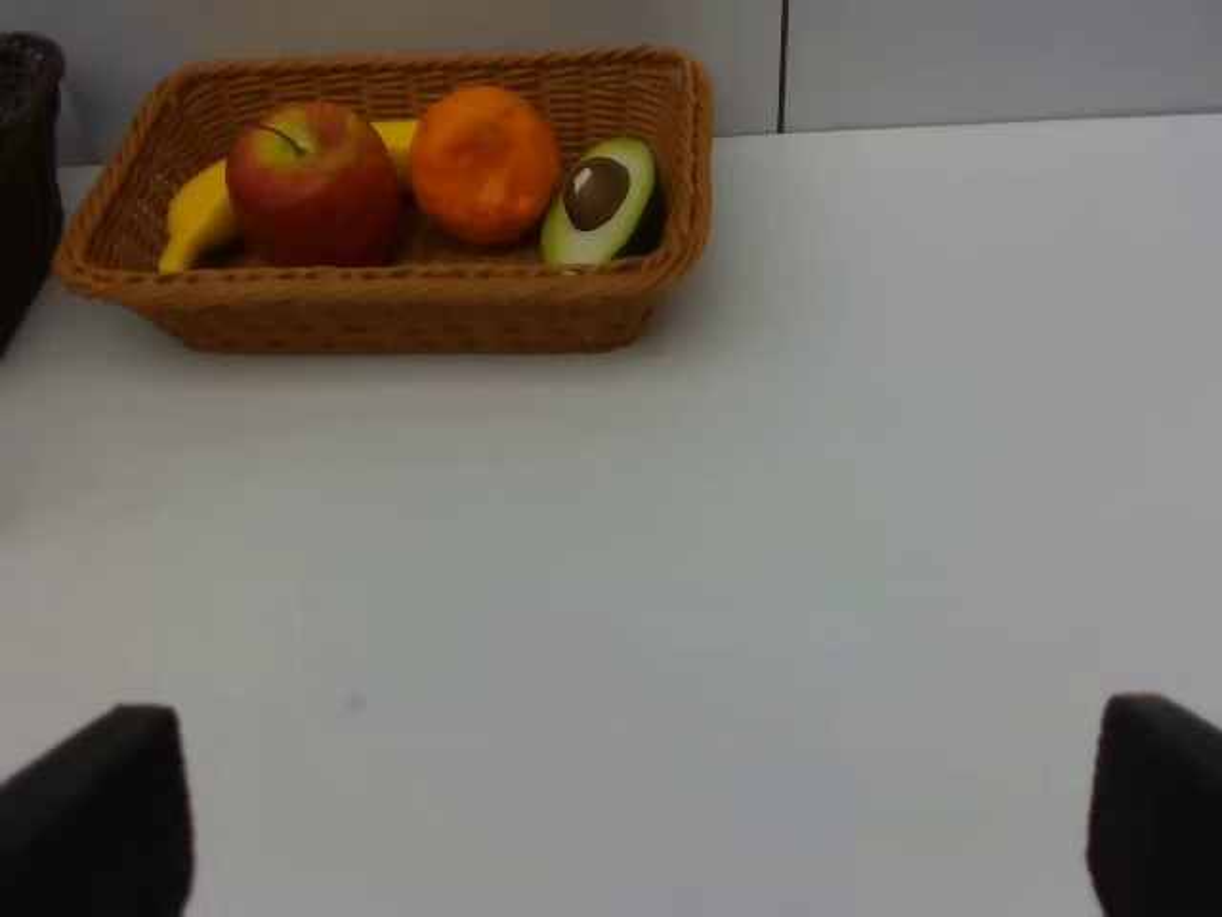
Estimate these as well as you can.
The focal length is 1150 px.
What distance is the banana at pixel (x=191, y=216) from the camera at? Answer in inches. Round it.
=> About 22 in.
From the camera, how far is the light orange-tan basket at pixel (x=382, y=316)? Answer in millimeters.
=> Roughly 520 mm.
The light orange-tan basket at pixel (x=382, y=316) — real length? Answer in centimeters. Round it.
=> That's around 29 cm.
